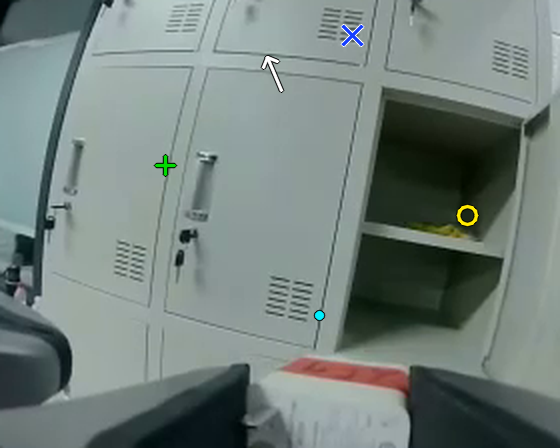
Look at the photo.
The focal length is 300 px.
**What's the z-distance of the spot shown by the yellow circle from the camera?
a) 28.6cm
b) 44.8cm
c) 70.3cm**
c) 70.3cm

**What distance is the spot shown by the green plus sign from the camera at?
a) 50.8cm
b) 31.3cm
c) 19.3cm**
a) 50.8cm

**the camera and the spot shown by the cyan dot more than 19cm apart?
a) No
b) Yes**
b) Yes

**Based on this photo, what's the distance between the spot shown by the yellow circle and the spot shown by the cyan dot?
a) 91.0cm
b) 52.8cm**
b) 52.8cm

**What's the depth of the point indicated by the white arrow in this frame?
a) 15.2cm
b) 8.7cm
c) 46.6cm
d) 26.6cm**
c) 46.6cm

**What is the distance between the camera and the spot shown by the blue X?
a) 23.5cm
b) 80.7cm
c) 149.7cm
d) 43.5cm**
d) 43.5cm

